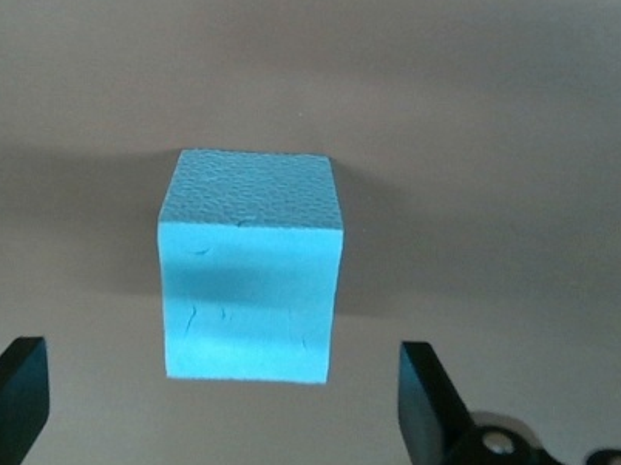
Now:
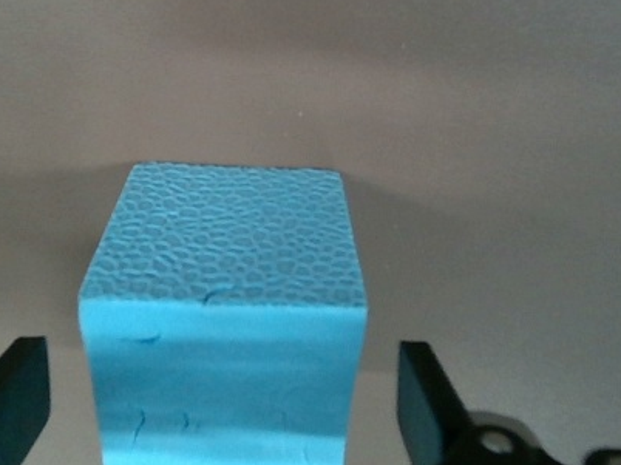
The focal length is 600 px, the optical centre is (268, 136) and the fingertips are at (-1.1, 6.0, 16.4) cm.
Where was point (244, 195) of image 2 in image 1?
[261, 169]
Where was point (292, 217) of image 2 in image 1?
[295, 182]
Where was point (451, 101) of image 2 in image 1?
[408, 107]
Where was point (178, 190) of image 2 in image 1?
[215, 166]
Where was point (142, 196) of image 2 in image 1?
[191, 169]
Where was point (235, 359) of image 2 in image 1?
[257, 268]
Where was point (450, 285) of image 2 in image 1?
[410, 243]
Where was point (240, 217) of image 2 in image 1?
[258, 181]
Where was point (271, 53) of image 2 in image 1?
[280, 71]
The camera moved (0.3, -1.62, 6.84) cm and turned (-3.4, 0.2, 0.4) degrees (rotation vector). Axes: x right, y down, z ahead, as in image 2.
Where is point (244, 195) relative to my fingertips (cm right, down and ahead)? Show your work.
Same point in image 1: (261, 169)
Lens distortion: small
With the camera's turn undone = (261, 169) rotated by (3.4, -0.2, -0.4) degrees = (259, 133)
Disparity in y = 133 - 195 = -62 px
Pixels from centre = 133 - 136 = -3 px
Depth = (focal length · move down - pixels from centre · move ahead) / disparity = (600 · (-1.62) - (-3) · 6.84) / (-62) = (-972 - (-20.52)) / (-62) = -951.48 / (-62) = 15.3 cm
Right of the camera = (x - centre x) · depth / focal length = (244 - 268) · 15.3 / 600 = -0.6 cm
Down from the camera = (y - centre y) · depth / focal length = (195 - 136) · 15.3 / 600 = 1.5 cm
Offset = (right, down, depth) - fingertips = (-0.6, 1.5, 15.3) - (-1.1, 6.0, 16.4) = (0.5, -4.5, -1.1) cm
Between the fingers? no
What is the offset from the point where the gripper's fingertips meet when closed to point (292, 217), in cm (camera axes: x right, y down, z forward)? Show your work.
Same point in image 1: (295, 182)
Lens distortion: small
With the camera's turn undone = (295, 182) rotated by (3.4, -0.2, -0.4) degrees = (293, 146)
Disparity in y = 146 - 217 = -71 px
Pixels from centre = 146 - 136 = 10 px
Depth = (focal length · move down - pixels from centre · move ahead) / disparity = (600 · (-1.62) - 10 · 6.84) / (-71) = (-972 - 68.4) / (-71) = -1040.4 / (-71) = 14.7 cm
Right of the camera = (x - centre x) · depth / focal length = (292 - 268) · 14.7 / 600 = 0.6 cm
Down from the camera = (y - centre y) · depth / focal length = (217 - 136) · 14.7 / 600 = 2.0 cm
Offset = (right, down, depth) - fingertips = (0.6, 2.0, 14.7) - (-1.1, 6.0, 16.4) = (1.7, -4.0, -1.7) cm
Between the fingers? no
